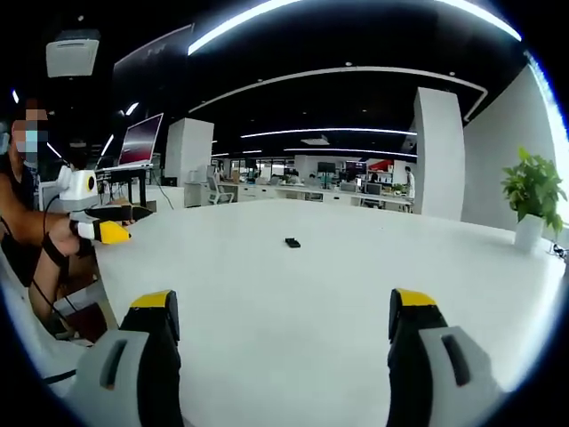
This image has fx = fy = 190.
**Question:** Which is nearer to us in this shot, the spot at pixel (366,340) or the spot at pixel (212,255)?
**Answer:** the spot at pixel (366,340)

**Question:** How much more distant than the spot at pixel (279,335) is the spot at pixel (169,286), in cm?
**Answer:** 4.7cm

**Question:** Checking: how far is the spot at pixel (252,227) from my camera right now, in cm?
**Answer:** 47.3cm

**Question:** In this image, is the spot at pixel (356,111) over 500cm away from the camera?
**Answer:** nope

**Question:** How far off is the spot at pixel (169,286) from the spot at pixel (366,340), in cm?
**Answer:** 21.2cm

